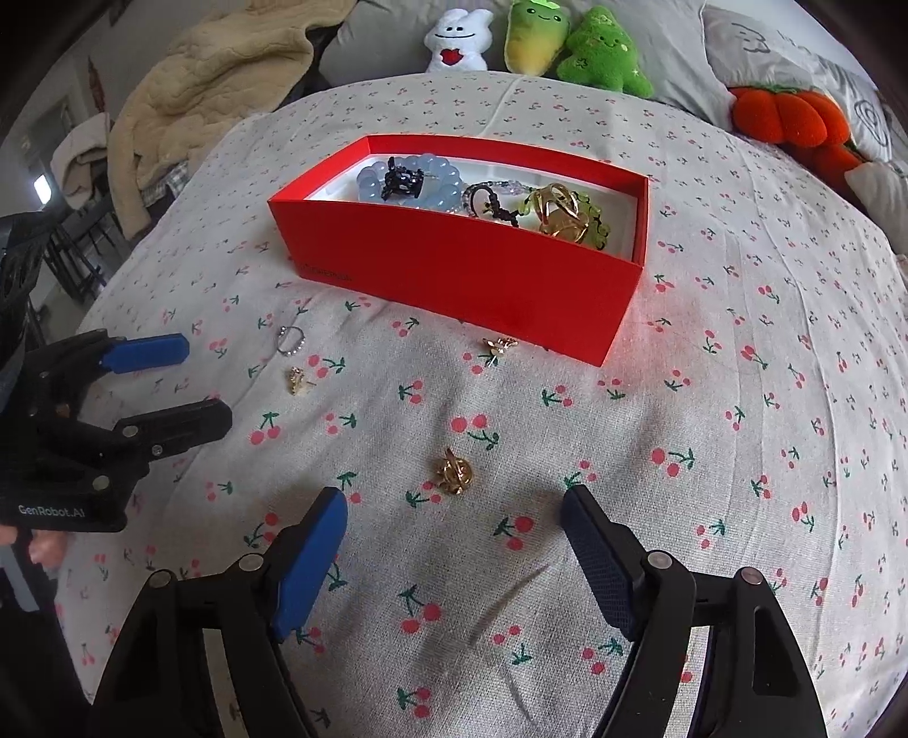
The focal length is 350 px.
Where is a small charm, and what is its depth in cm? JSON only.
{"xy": [455, 472], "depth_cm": 12.3}
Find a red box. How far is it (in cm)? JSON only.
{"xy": [528, 285], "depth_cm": 12.4}
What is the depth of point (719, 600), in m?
0.053
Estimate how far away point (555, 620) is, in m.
0.089
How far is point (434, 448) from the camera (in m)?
0.129
